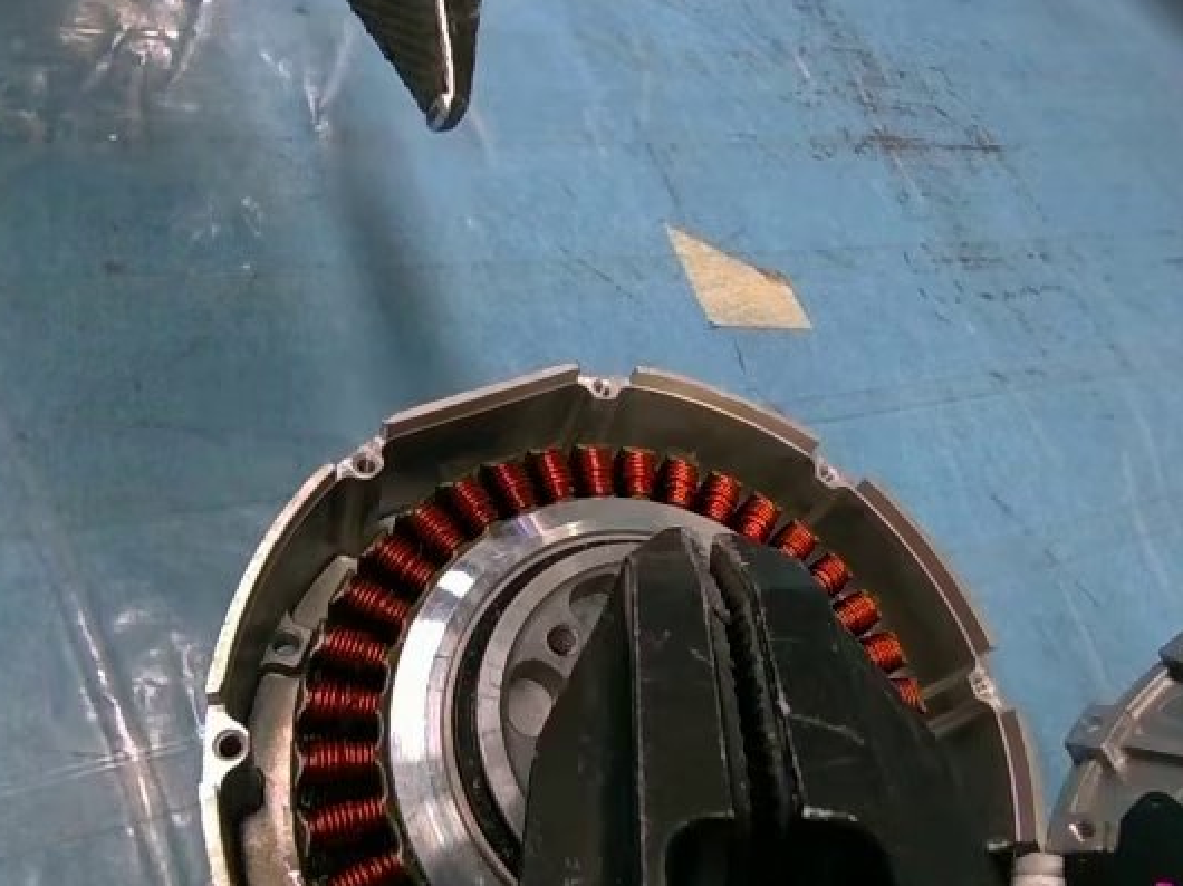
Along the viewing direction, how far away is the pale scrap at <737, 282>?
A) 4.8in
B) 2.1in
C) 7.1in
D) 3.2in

C

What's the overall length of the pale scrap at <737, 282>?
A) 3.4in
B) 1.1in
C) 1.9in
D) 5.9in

B

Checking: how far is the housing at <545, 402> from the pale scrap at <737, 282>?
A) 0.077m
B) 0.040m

A

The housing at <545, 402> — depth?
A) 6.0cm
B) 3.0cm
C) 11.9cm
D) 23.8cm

C

